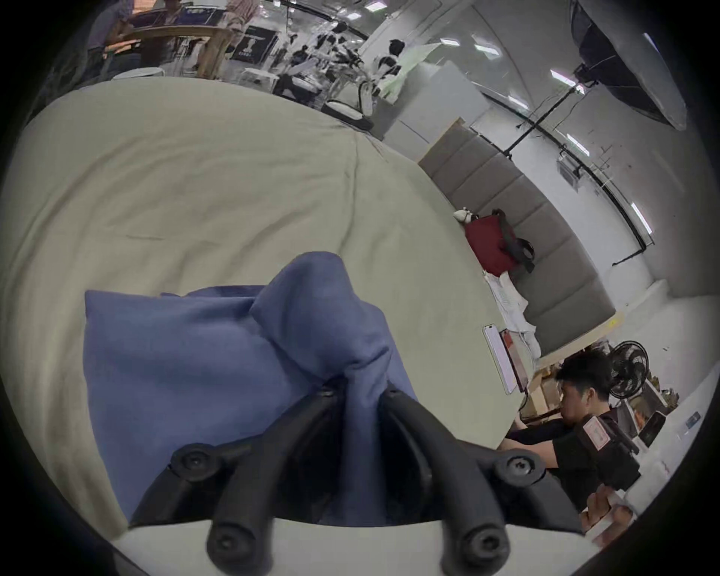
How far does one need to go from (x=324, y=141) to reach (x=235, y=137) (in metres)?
0.263

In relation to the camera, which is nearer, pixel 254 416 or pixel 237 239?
pixel 254 416

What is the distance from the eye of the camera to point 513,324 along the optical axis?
1.705 ft

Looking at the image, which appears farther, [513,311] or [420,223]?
[513,311]

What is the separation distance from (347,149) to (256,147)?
301 millimetres

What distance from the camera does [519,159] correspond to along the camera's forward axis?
318.1 centimetres

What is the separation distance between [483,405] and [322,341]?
309mm

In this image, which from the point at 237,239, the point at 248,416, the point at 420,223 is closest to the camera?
the point at 248,416

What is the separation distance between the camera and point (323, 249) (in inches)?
9.62

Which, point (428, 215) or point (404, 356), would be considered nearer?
point (404, 356)

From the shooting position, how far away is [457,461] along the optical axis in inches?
1.80

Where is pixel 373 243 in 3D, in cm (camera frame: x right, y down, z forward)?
(2.0, -6.8, 31.5)

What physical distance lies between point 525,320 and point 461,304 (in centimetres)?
39.5

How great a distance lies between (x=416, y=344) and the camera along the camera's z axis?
254 millimetres

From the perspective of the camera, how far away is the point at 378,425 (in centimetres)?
8.5

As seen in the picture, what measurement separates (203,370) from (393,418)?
109 millimetres

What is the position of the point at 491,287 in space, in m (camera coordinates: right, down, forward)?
(0.396, -0.005, 0.573)

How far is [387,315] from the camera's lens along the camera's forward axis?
250mm

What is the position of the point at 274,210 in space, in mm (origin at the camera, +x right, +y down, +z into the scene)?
(-102, -93, 230)

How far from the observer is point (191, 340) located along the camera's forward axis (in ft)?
0.332

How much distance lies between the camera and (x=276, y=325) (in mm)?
127

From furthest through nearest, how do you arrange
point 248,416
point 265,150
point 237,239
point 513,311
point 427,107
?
point 427,107
point 513,311
point 265,150
point 237,239
point 248,416

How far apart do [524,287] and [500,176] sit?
0.463m
